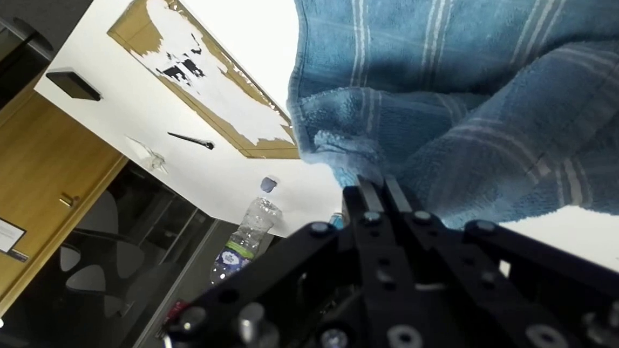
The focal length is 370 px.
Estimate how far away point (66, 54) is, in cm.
69.3
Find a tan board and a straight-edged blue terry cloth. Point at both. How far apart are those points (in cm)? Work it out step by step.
Tan board: pixel (194, 67), depth ≈ 47.8 cm
Straight-edged blue terry cloth: pixel (473, 86), depth ≈ 27.1 cm
Difference across the image ≈ 27.3 cm
Depth difference = 47.8 - 27.1 = 20.7 cm
Straight-line distance = sqrt(difference across the image^2 + depth difference^2) = sqrt(27.3^2 + 20.7^2) = 34.3 cm
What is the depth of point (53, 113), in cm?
315.4
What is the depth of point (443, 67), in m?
0.274
